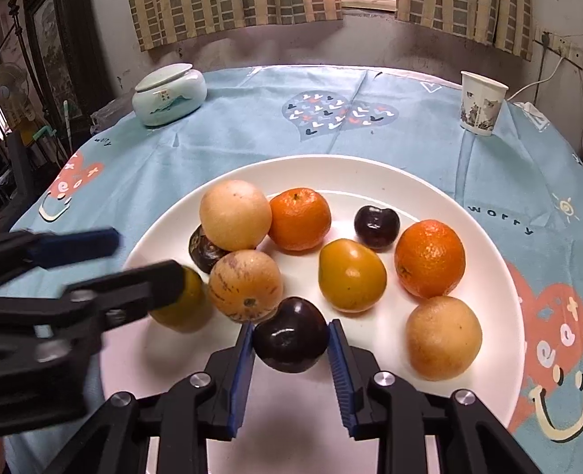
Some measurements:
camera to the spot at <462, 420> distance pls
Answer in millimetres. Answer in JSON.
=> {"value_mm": 50}
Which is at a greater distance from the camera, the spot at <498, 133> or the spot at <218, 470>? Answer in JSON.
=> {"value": "spot at <498, 133>"}
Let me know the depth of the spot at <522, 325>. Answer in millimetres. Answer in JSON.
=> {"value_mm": 107}
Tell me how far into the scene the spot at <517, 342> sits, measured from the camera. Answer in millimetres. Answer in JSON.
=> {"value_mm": 103}
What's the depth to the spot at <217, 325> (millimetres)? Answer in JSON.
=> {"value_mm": 162}
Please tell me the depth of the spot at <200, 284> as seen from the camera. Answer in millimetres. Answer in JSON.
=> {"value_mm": 153}
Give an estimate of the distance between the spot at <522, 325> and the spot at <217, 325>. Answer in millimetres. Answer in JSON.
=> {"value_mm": 187}
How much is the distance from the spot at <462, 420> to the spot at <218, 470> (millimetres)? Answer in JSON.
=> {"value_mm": 124}
